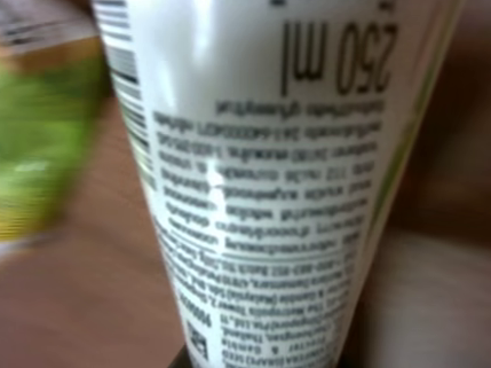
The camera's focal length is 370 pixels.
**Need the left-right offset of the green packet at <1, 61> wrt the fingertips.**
Close to 3 in to the left.

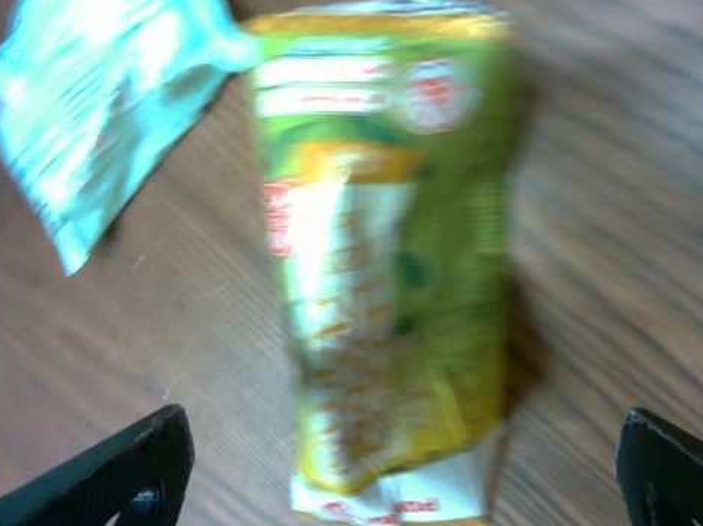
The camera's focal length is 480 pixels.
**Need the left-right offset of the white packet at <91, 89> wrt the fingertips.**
Close to 4 in to the left.

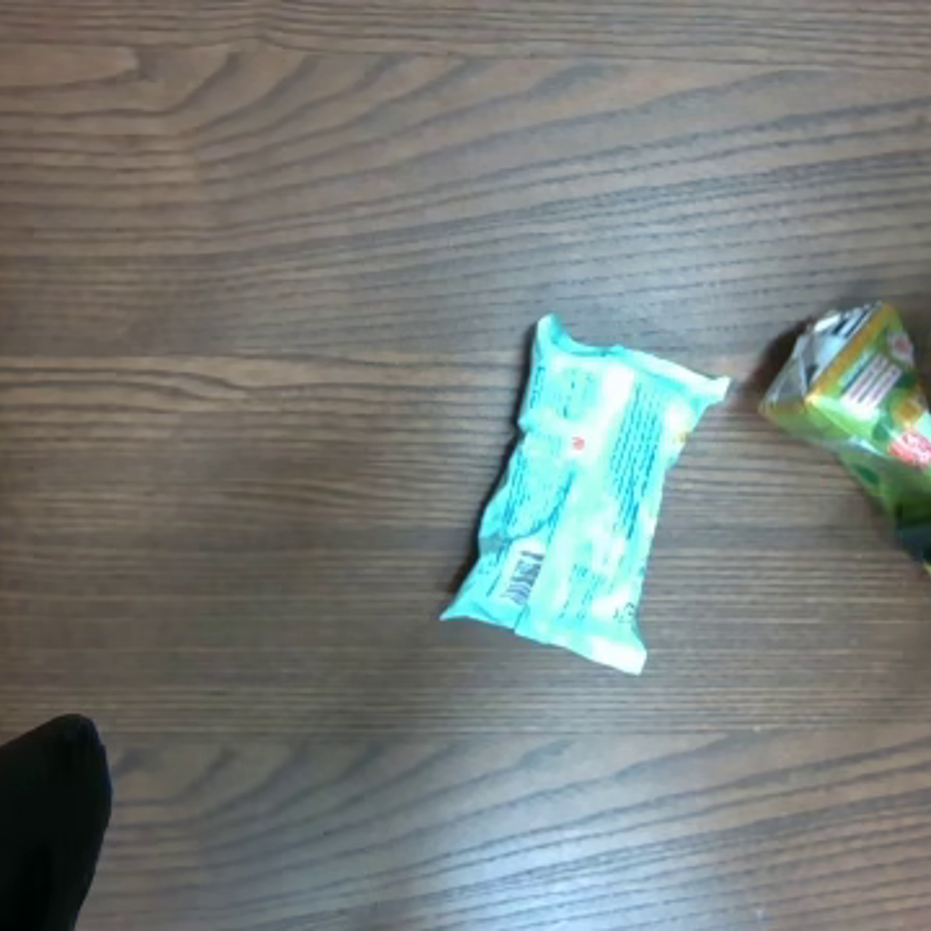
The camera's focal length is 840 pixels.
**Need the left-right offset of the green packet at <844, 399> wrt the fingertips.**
Close to 4 in to the right.

